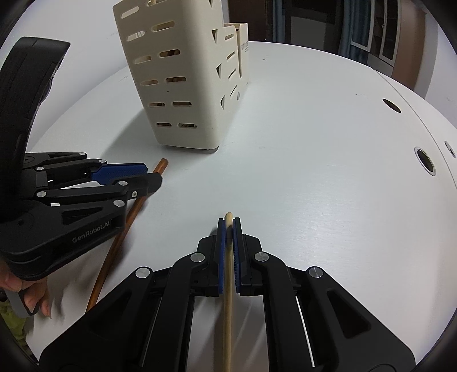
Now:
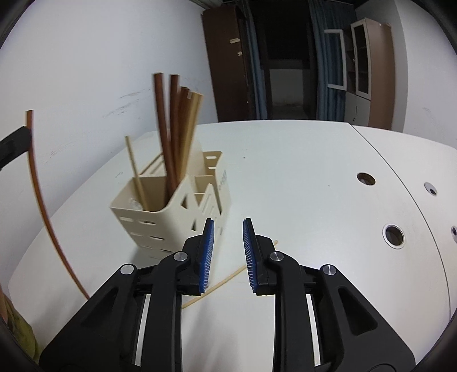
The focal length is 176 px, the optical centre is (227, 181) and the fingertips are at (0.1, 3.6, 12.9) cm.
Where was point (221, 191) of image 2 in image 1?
[242, 51]
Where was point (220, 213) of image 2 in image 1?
[240, 76]
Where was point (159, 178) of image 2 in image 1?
out of view
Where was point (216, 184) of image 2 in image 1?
[239, 41]
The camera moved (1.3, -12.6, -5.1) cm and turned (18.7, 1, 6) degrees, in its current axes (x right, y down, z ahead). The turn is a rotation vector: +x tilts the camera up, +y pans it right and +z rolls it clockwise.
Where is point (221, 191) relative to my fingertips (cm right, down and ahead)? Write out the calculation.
Match in image 1: (242, 51)
Lens distortion: too large to triangulate
Depth by eye ≈ 30.1 cm
Right of the camera = (x − centre x) × depth / focal length = (221 − 227) × 30.1 / 176 = -1.0 cm
Down from the camera = (y − centre y) × depth / focal length = (191 − 181) × 30.1 / 176 = 1.7 cm
Offset = (right, down, depth) − fingertips = (-1.0, 1.7, 30.1) − (0.1, 3.6, 12.9) = (-1.1, -1.9, 17.2) cm
Between the fingers? no
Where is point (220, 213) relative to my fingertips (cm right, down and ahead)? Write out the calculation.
Match in image 1: (240, 76)
Lens distortion: too large to triangulate
Depth by eye ≈ 30.0 cm
Right of the camera = (x − centre x) × depth / focal length = (220 − 227) × 30.0 / 176 = -1.2 cm
Down from the camera = (y − centre y) × depth / focal length = (213 − 181) × 30.0 / 176 = 5.5 cm
Offset = (right, down, depth) − fingertips = (-1.2, 5.5, 30.0) − (0.1, 3.6, 12.9) = (-1.3, 1.9, 17.1) cm
Between the fingers? no
